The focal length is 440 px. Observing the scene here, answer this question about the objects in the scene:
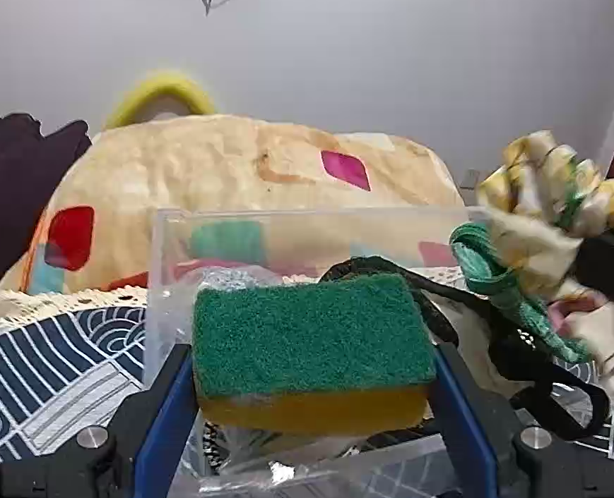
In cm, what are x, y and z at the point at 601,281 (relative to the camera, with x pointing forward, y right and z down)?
(11.7, 9.5, 1.1)

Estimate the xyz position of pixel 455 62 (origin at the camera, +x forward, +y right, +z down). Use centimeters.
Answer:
(149.1, 56.8, -71.8)

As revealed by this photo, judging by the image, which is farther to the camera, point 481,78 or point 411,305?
point 481,78

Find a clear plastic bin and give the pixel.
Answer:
(316, 223)

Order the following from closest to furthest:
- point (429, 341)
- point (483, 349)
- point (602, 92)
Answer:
1. point (429, 341)
2. point (483, 349)
3. point (602, 92)

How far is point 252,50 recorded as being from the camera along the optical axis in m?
1.327

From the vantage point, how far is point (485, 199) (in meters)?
0.146

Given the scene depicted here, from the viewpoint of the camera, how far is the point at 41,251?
502 mm

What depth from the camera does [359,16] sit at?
1.329 m

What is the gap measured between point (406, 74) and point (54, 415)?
157.1cm

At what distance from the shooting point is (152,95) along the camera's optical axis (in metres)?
1.313

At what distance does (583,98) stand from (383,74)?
1.082 m

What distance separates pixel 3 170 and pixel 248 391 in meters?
0.651

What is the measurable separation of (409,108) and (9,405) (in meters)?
1.610

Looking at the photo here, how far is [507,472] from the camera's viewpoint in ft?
0.214

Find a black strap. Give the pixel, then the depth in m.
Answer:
[528, 371], 0.161 m

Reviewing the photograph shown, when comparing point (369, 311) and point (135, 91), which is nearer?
point (369, 311)

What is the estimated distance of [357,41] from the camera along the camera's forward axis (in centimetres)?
138.3

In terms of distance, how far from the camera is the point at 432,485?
165mm
